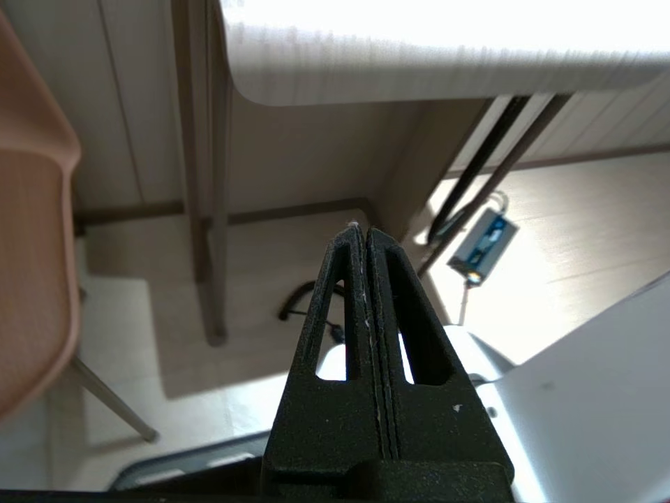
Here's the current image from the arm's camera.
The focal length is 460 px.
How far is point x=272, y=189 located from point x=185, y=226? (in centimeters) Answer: 23.4 centimeters.
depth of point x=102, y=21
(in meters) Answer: 0.661 meters.
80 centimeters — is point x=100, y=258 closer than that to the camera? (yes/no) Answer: No.
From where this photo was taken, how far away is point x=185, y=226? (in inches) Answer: 43.8 inches.
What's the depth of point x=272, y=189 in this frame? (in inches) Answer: 43.4 inches.
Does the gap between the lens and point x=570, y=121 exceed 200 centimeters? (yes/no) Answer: No.
